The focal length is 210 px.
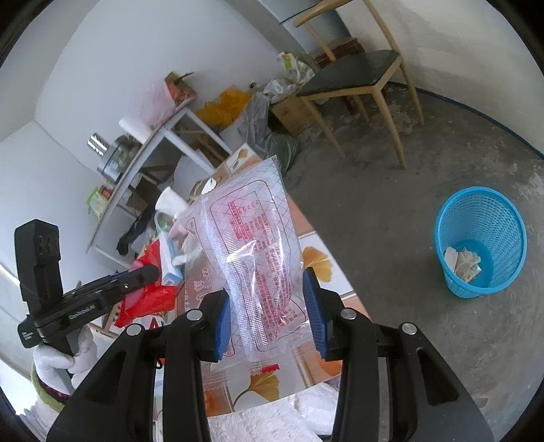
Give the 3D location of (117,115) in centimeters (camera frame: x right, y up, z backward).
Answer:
(-166.2, 119.3, -161.0)

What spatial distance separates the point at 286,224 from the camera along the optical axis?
11.9cm

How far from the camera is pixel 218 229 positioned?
4.59 inches

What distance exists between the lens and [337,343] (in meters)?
0.065

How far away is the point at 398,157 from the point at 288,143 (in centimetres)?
71.9

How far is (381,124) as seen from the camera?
0.932 metres

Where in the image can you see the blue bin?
(481, 241)

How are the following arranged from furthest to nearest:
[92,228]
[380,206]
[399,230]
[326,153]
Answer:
[92,228], [326,153], [380,206], [399,230]

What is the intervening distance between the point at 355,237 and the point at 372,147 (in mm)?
502

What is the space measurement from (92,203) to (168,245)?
4.311 feet

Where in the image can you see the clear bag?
[252, 258]

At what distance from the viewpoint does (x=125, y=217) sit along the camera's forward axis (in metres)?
1.656

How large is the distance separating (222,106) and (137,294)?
5.882 feet

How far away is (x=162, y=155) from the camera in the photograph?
2027mm

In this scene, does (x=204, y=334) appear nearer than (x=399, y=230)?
Yes

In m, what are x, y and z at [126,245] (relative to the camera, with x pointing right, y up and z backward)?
(-1.106, -0.164, -1.344)

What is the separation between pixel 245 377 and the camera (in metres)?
0.171

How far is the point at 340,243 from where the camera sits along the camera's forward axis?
75.9 cm

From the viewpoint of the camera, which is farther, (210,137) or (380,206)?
(210,137)
